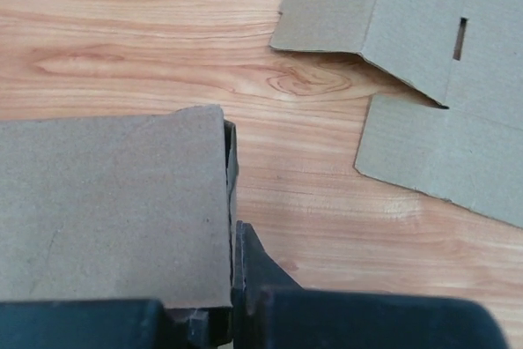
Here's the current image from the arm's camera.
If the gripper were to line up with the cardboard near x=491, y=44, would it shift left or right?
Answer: I'd say right.
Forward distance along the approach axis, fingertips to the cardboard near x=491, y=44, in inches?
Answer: 4.8 in from the fingertips.
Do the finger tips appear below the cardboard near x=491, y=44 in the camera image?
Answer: Yes.
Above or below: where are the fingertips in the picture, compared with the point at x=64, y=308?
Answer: In the picture, the fingertips are above the point at x=64, y=308.
